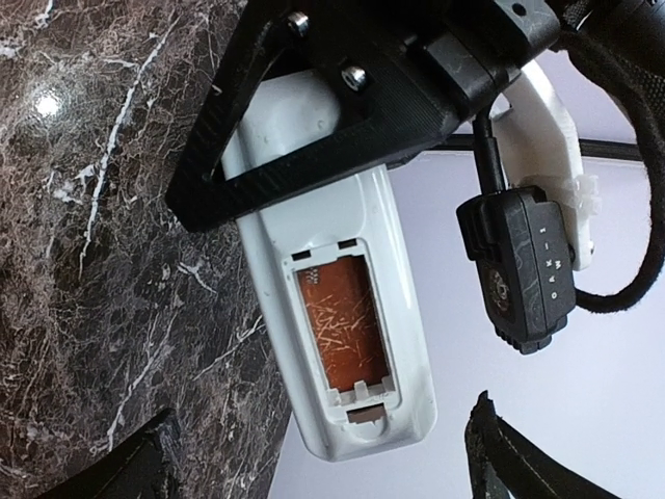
The camera sees the surface at <343, 330> at a depth of 11 cm.
The camera depth at the surface at <537, 353> is 53 cm.
The surface at <487, 271> lies at roughly 11 cm from the camera.
The camera depth at the surface at <520, 420> is 49 cm.
The direct distance between the surface at <541, 224> and the surface at <520, 420> works out to 56 cm.
The estimated depth of the surface at <468, 66> from the camera is 6 cm.
